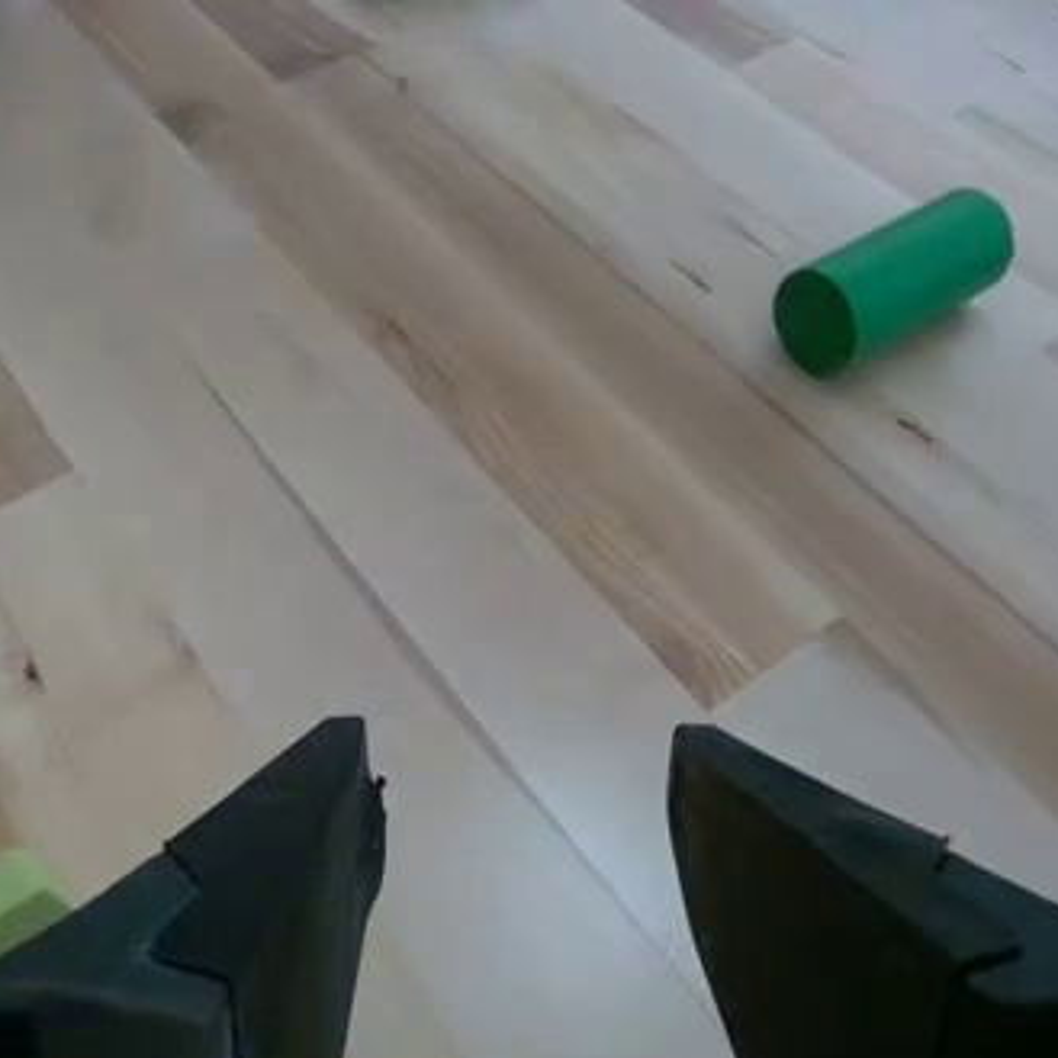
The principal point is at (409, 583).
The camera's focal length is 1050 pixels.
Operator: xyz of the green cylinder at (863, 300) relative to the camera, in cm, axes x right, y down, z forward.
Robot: [11.2, -7.2, 26.5]
